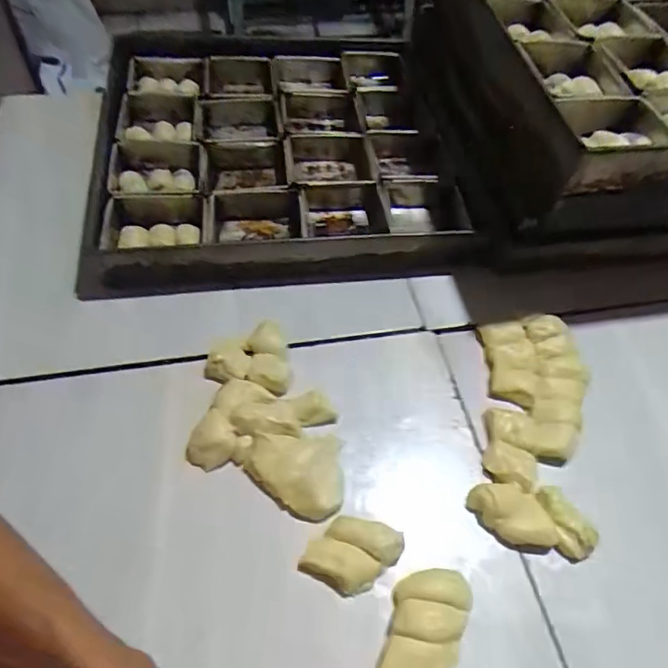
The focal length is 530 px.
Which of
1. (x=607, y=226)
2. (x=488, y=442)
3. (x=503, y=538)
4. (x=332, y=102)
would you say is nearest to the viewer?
(x=503, y=538)

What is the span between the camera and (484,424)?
52.7 cm

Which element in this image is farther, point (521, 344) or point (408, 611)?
point (521, 344)

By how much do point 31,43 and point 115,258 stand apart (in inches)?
66.12

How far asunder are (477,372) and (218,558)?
419 mm

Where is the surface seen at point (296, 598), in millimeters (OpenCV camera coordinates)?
(-48, 340, 681)

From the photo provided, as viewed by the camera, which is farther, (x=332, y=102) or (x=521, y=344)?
(x=332, y=102)

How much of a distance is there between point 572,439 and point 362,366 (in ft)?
0.709

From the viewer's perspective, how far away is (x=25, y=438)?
2.239 ft

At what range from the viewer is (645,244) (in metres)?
0.632

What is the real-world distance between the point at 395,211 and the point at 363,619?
522mm

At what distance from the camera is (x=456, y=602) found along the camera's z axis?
416 millimetres

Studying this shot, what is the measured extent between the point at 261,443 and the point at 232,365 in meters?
0.089

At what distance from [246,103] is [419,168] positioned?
0.266m

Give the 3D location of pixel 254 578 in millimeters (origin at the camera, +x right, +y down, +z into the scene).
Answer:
(-104, 320, 693)

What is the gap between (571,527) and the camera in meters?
0.461

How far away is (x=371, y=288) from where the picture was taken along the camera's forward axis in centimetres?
63.5

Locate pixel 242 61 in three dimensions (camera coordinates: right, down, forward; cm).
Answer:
(-13.9, -41.7, 81.1)

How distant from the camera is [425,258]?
61.8 cm

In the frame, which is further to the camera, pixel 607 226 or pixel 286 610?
pixel 286 610

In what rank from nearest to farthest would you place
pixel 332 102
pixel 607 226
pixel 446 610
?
pixel 446 610, pixel 607 226, pixel 332 102

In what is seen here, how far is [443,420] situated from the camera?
52.7cm

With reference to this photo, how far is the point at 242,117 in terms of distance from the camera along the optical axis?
77.9 centimetres
